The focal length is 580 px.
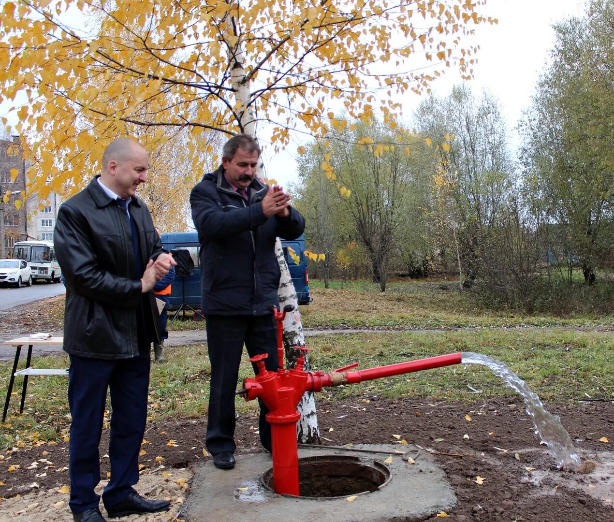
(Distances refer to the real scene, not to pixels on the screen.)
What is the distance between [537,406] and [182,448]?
2.59m

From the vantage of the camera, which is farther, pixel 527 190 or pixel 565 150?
pixel 565 150

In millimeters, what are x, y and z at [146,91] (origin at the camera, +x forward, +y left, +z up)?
(4188, 1151, 1221)

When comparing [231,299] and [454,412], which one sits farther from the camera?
[454,412]

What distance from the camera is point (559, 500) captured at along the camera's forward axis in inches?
120

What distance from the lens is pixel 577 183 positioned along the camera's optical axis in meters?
20.4

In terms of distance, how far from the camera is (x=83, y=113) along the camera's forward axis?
436cm

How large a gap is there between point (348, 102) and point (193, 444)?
3039 mm

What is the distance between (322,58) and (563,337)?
5.69 meters

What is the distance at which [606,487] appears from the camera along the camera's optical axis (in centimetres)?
322

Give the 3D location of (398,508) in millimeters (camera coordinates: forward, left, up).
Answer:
(2951, -464, -1252)

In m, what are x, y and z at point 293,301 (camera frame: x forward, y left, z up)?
(4.06, 0.10, -0.28)

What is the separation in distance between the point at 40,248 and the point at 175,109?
38.2 metres

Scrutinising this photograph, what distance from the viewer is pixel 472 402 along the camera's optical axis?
16.7 feet

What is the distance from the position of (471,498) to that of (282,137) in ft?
11.1

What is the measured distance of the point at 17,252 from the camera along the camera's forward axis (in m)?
39.6

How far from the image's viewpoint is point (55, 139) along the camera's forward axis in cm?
450

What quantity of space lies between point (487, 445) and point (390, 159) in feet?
81.9

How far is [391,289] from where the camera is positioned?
94.6 feet

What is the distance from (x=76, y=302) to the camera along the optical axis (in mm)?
2906

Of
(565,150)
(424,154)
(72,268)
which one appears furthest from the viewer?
(424,154)

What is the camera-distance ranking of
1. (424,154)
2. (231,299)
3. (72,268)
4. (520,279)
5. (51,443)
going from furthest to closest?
(424,154), (520,279), (51,443), (231,299), (72,268)

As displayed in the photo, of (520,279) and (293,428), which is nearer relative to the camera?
(293,428)
